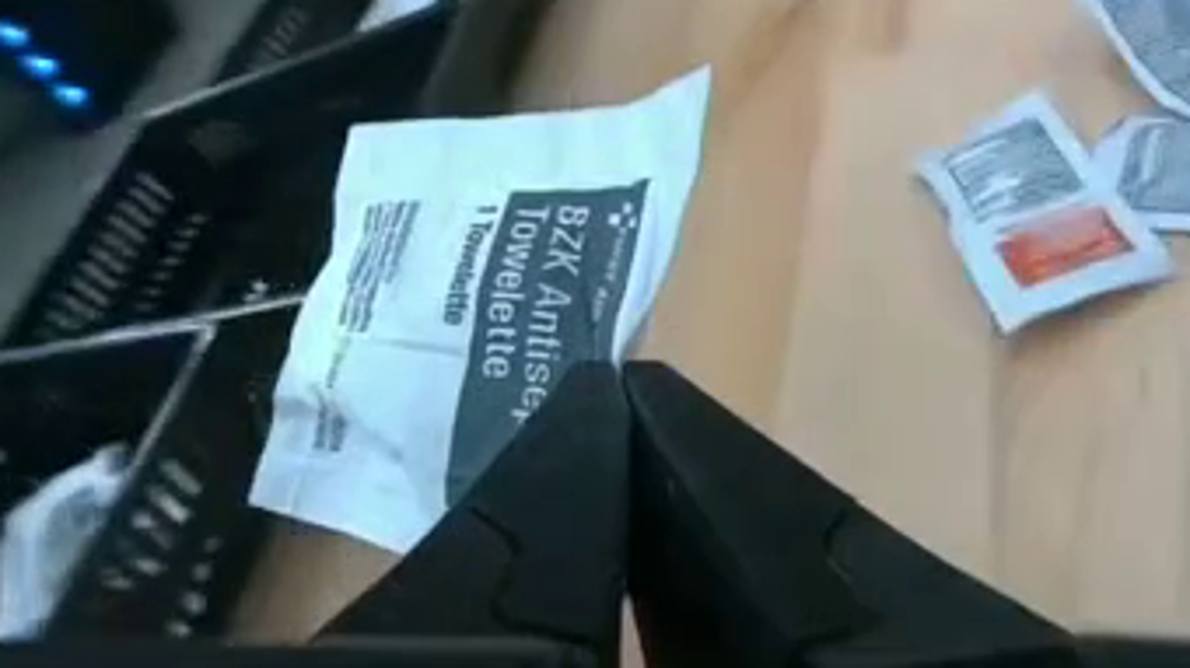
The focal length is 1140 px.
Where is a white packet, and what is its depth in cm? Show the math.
Position in the image: (1055, 246)
Edges: (962, 262), (1103, 183)
Span in the image = √((1103 - 962)² + (262 - 183)²) = 162 px
Physical span ≈ 3.2 cm
Depth = focal length × physical span / span in the image = 1140 × 3.2 / 162 = 22.5 cm
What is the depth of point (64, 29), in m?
3.35
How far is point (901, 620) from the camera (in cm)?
6.0
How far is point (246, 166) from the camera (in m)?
0.41
